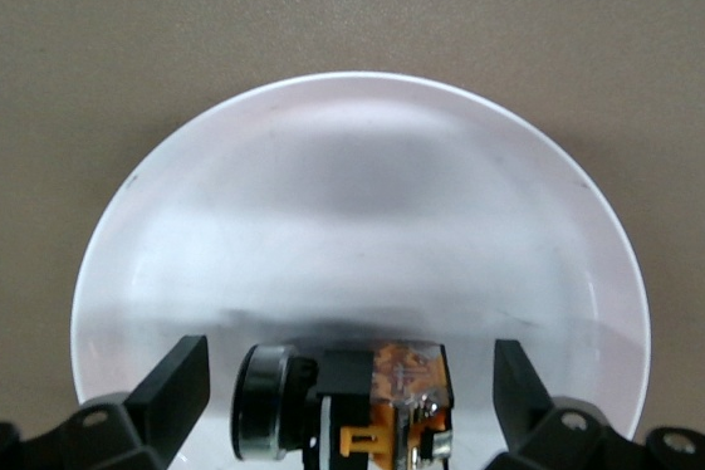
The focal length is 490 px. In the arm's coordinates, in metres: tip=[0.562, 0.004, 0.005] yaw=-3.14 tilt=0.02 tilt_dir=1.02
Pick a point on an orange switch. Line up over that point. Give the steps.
Orange switch: at (381, 440)
Going straight down, the gripper lands at: (355, 351)
Offset right in the picture ≈ 0.009 m
Offset up in the picture ≈ -0.009 m
Picture right, in the arm's axes = (cos(yaw), sin(yaw)) = (cos(-3.14), sin(-3.14)) = (-1.000, -0.002)
Picture up, in the arm's axes = (-sin(yaw), cos(yaw)) = (0.002, -1.000)
Move = offset right · picture right + offset up · picture up = 0.009 · (-1.000, -0.002) + (-0.009) · (0.002, -1.000) = (-0.009, 0.009) m
Goal = tip + move = (0.562, 0.004) + (-0.009, 0.009) = (0.553, 0.013) m
Distance to move = √((-0.009)² + 0.009²) = 0.013 m
Lined up before moving (within 0.02 m)? 0.013 < 0.02, so yes
